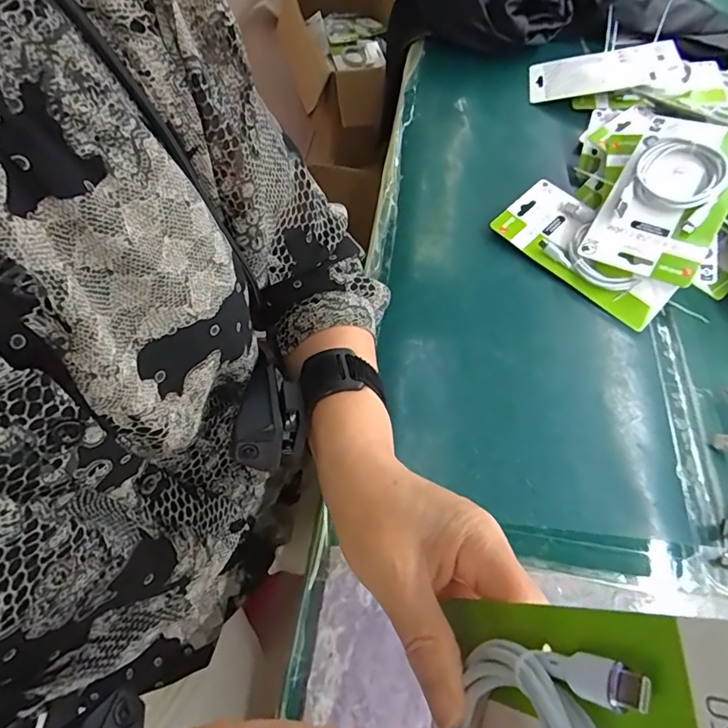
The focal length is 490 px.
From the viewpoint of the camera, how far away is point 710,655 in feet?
0.39

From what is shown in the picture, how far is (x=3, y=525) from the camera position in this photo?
0.18 metres

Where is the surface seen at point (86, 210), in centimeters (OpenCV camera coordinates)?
(-10.4, -5.8, 17.6)

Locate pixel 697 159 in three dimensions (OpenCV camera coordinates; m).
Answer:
(0.322, -0.199, 0.468)

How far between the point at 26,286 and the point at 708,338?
535 mm

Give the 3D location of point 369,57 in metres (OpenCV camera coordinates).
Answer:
(0.018, -1.080, 1.644)

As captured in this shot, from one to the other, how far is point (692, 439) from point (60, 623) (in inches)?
17.70

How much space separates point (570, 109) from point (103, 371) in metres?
0.70

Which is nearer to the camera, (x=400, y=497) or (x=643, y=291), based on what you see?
(x=400, y=497)

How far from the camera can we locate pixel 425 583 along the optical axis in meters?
0.21

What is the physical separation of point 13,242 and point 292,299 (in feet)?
0.62

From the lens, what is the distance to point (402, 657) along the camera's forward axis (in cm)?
32.1

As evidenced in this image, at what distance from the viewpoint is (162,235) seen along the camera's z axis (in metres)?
0.21

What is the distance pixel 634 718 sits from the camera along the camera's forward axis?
135 millimetres

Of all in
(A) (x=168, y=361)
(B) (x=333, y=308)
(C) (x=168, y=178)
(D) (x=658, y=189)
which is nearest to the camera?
(C) (x=168, y=178)

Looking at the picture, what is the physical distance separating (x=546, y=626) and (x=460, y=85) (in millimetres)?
738

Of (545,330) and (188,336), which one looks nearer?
(188,336)

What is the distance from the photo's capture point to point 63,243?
18.3 centimetres

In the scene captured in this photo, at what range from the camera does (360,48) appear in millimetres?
1634

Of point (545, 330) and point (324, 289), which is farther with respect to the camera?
point (545, 330)

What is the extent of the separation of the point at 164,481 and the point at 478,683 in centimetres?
20.1

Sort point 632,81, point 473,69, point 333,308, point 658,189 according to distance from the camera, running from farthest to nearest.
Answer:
1. point 473,69
2. point 632,81
3. point 658,189
4. point 333,308

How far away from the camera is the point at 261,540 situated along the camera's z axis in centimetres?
42.2
